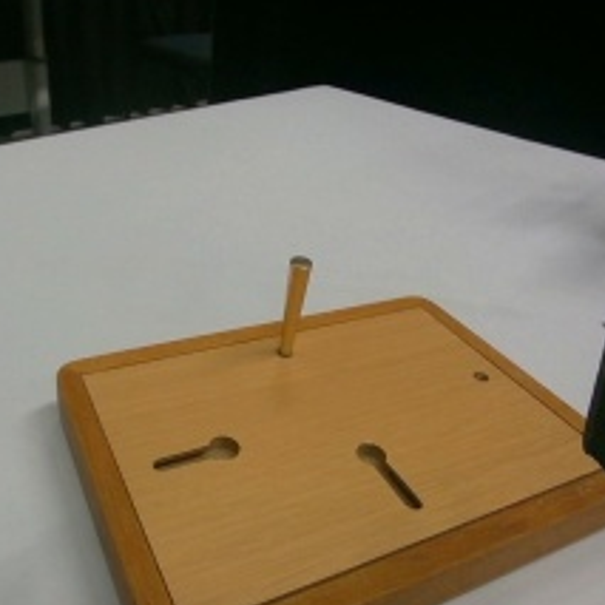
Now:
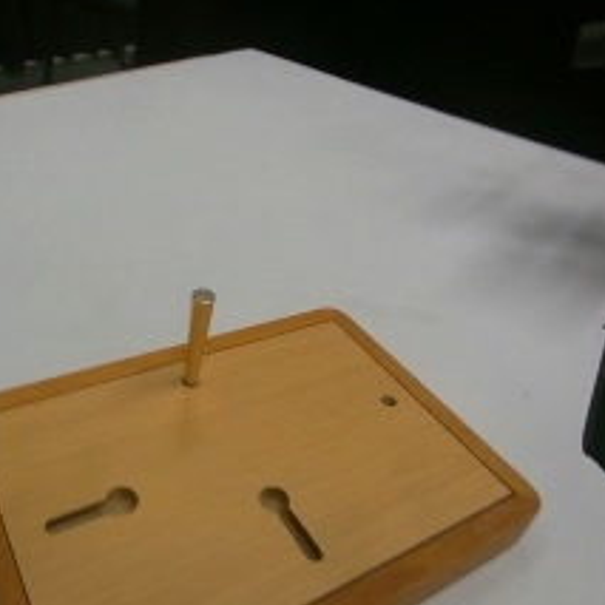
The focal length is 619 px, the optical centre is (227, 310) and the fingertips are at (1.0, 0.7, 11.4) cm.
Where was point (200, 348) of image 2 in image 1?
[293, 325]
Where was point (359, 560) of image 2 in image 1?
[459, 512]
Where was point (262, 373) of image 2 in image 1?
[354, 348]
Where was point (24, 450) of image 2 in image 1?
[130, 402]
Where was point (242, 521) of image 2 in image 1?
[341, 471]
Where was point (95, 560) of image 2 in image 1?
[201, 495]
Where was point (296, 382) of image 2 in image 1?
[388, 356]
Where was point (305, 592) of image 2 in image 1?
[407, 534]
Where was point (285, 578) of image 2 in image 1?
[386, 521]
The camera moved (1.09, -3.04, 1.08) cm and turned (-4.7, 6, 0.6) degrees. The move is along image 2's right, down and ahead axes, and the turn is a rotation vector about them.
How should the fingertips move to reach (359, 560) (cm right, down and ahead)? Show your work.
Match in image 1: (459, 512)
Lens distortion: small
With the camera's turn undone = (459, 512) rotated by (4.7, -6, -0.6) degrees = (385, 450)
Parallax in y = 450 − 560 = -110 px
Pixels from centre = 450 − 310 = 140 px
Depth = (focal length × move down − pixels from centre × move ahead) / parallax = (619 × (-3.04) − 140 × 1.08) / (-110) = (-1881.76 − 151.2) / (-110) = -2032.96 / (-110) = 18.5 cm
Right of the camera = (x − centre x) × depth / focal length = (359 − 227) × 18.5 / 619 = 3.9 cm
Down from the camera = (y − centre y) × depth / focal length = (560 − 310) × 18.5 / 619 = 7.5 cm
From the fingertips = (right, down, depth) − fingertips = (3.9, 7.5, 18.5) − (1.0, 0.7, 11.4) = (2.9, 6.8, 7.1) cm
Between the fingers? no
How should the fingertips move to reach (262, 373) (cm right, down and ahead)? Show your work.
Match in image 1: (354, 348)
Lens distortion: small
With the camera's turn undone = (354, 348) rotated by (4.7, -6, -0.6) degrees = (288, 296)
Parallax in y = 296 − 373 = -77 px
Pixels from centre = 296 − 310 = -14 px
Depth = (focal length × move down − pixels from centre × move ahead) / parallax = (619 × (-3.04) − (-14) × 1.08) / (-77) = (-1881.76 − (-15.12)) / (-77) = -1866.64 / (-77) = 24.2 cm
Right of the camera = (x − centre x) × depth / focal length = (262 − 227) × 24.2 / 619 = 1.4 cm
Down from the camera = (y − centre y) × depth / focal length = (373 − 310) × 24.2 / 619 = 2.5 cm
From the fingertips = (right, down, depth) − fingertips = (1.4, 2.5, 24.2) − (1.0, 0.7, 11.4) = (0.4, 1.8, 12.8) cm
Between the fingers? no
